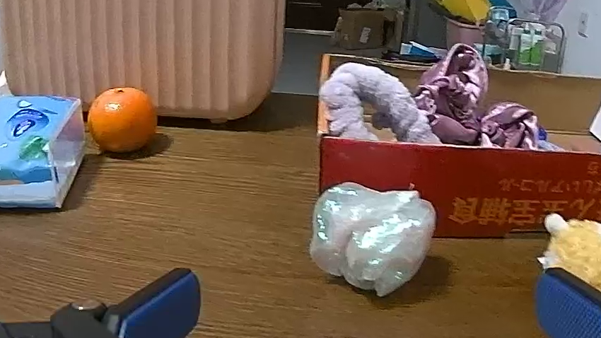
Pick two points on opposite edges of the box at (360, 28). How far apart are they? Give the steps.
True size: about 40.3 cm
Edges: (334, 28), (385, 28)
Size in the image = 385 - 334 = 51 px
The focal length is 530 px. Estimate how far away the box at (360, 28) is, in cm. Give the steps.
Depth = focal length * true size / size in the image = 530 * 40.3 / 51 = 418.8 cm
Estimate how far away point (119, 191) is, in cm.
36.7
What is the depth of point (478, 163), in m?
0.327
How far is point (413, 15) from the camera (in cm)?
301.9
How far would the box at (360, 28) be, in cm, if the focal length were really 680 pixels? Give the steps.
Depth = focal length * true size / size in the image = 680 * 40.3 / 51 = 537.3 cm
